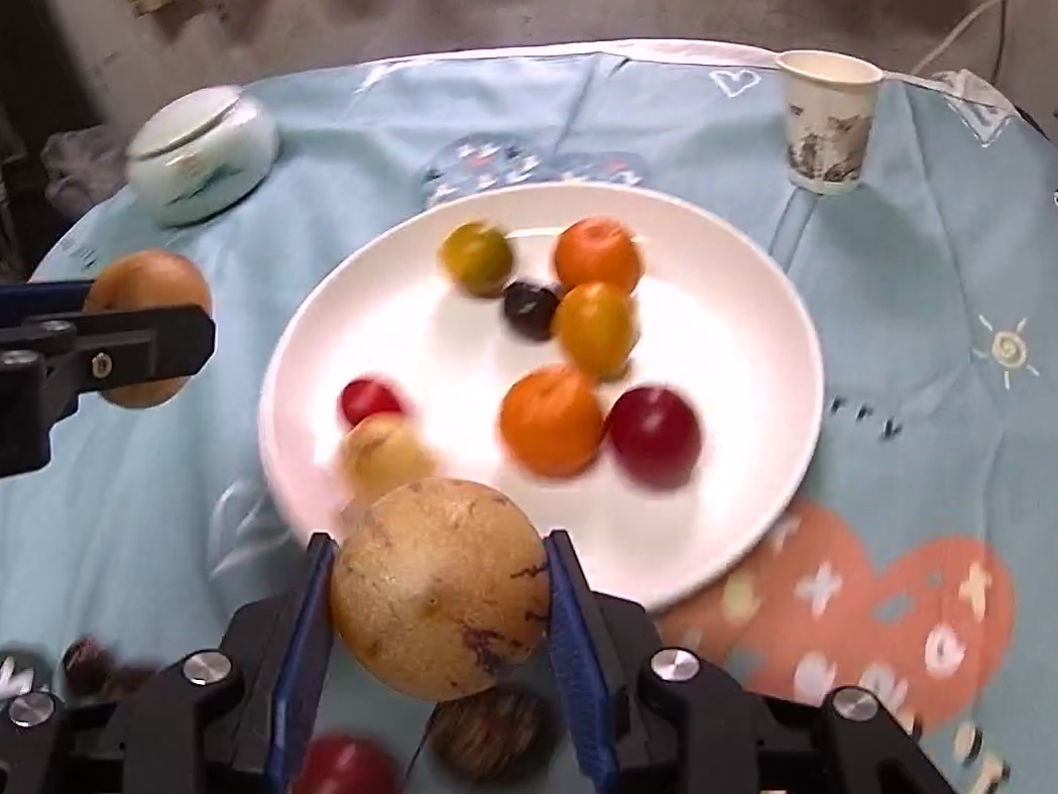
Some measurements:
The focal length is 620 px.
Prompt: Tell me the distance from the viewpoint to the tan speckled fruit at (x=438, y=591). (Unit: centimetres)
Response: 10

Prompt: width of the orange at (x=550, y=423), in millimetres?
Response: 40

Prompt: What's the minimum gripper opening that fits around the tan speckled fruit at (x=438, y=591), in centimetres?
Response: 4

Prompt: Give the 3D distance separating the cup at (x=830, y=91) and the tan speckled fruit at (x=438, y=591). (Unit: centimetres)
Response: 36

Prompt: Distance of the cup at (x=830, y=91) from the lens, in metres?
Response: 0.28

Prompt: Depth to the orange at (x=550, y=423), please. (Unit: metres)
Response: 0.24

